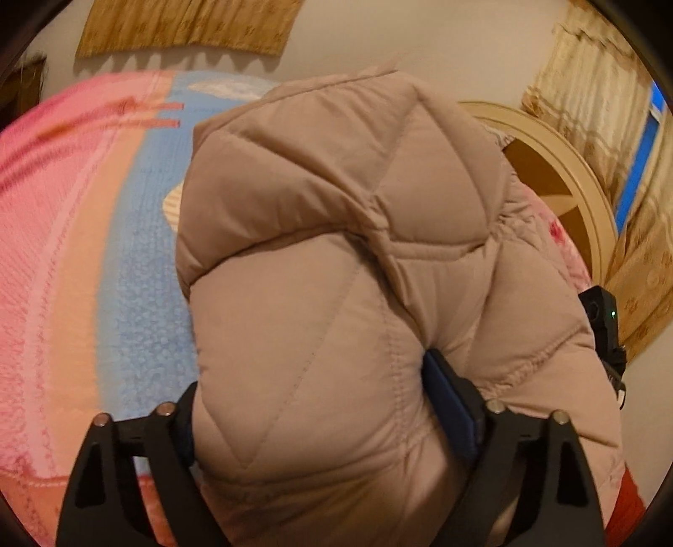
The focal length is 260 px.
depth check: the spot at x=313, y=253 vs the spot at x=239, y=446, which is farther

Farther: the spot at x=313, y=253

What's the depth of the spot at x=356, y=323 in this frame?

Estimated at 81 mm.

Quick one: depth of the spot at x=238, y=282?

The camera is 83 mm from the spot at x=238, y=282.

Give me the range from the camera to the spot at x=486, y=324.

That's 103 mm.

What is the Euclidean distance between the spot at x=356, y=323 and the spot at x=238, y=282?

Roughly 41 mm in a straight line.

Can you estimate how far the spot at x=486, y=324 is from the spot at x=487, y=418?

Approximately 51 mm.

